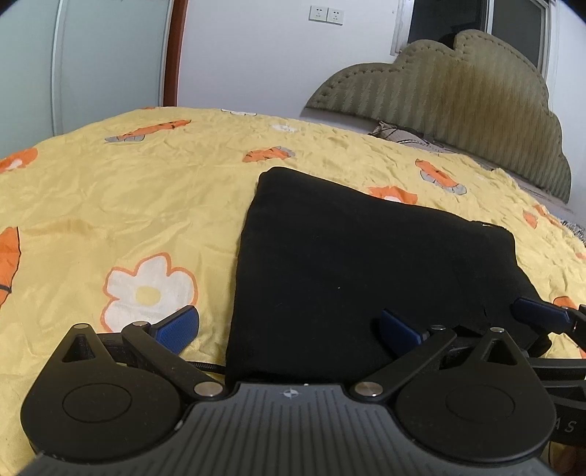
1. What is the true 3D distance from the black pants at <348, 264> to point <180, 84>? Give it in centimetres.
Looks like 150.1 cm.
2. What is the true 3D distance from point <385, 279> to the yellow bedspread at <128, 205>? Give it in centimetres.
Looks like 22.2 cm.
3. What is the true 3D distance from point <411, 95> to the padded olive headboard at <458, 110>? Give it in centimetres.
Looks like 28.5 cm.
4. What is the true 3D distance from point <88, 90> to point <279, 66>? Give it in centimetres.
Looks like 89.3 cm.
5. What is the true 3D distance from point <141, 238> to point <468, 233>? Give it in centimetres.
Looks like 27.6 cm.
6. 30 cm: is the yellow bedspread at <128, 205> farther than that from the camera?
No
